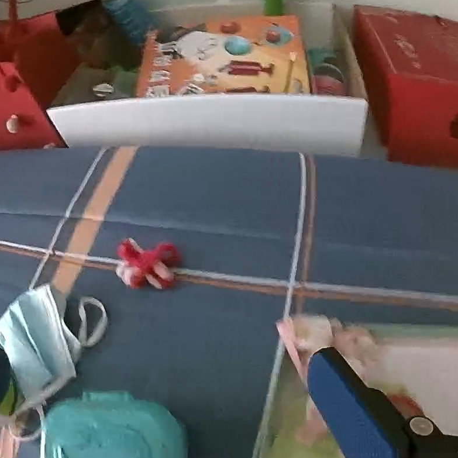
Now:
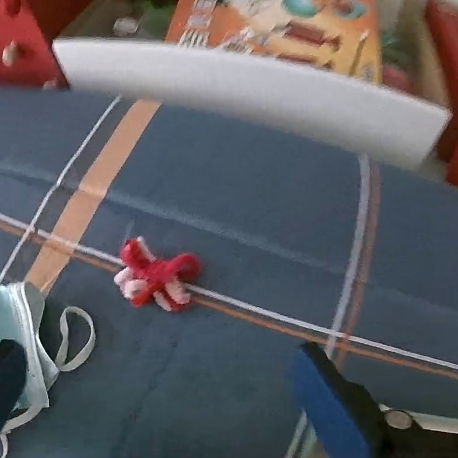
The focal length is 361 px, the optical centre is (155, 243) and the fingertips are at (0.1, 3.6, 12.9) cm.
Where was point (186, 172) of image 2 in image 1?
[163, 192]
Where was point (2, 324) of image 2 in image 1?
[33, 319]
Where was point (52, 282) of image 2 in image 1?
[71, 285]
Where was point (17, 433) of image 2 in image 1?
[52, 402]
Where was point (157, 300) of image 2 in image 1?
[149, 280]
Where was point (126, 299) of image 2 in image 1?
[127, 286]
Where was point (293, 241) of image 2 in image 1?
[251, 224]
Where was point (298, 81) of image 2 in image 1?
[241, 106]
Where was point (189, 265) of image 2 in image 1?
[170, 253]
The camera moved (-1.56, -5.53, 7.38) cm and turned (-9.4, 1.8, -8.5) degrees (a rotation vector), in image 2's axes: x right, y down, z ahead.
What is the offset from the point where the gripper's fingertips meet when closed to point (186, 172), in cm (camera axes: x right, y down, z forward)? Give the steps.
Same point in image 1: (163, 192)
Lens distortion: small
Without the rotation = (163, 192) rotated by (9.4, -1.8, 8.5) degrees = (164, 131)
Disparity in y = 131 − 172 = -41 px
Pixels from centre = 131 − 243 = -112 px
Depth = (focal length × move down − pixels from centre × move ahead) ÷ disparity = (361 × (-5.53) − (-112) × 7.38) ÷ (-41) = (-1996.33 − (-826.56)) ÷ (-41) = -1169.77 ÷ (-41) = 28.5 cm
Right of the camera = (x − centre x) × depth ÷ focal length = (186 − 155) × 28.5 ÷ 361 = 2.4 cm
Down from the camera = (y − centre y) × depth ÷ focal length = (172 − 243) × 28.5 ÷ 361 = -5.6 cm
From the fingertips = (right, down, depth) − fingertips = (2.4, -5.6, 28.5) − (0.1, 3.6, 12.9) = (2.3, -9.2, 15.6) cm
Between the fingers? no
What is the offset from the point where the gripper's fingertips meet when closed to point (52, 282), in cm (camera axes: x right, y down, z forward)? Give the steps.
Same point in image 1: (71, 285)
Lens distortion: small
Without the rotation = (71, 285) rotated by (9.4, -1.8, 8.5) degrees = (58, 212)
Disparity in y = 212 − 282 = -70 px
Pixels from centre = 212 − 243 = -31 px
Depth = (focal length × move down − pixels from centre × move ahead) ÷ disparity = (361 × (-5.53) − (-31) × 7.38) ÷ (-70) = (-1996.33 − (-228.78)) ÷ (-70) = -1767.55 ÷ (-70) = 25.3 cm
Right of the camera ≈ -7.4 cm
Down from the camera ≈ 2.9 cm
From the fingertips = (right, down, depth) − fingertips = (-7.4, 2.9, 25.3) − (0.1, 3.6, 12.9) = (-7.5, -0.7, 12.4) cm
Between the fingers? no
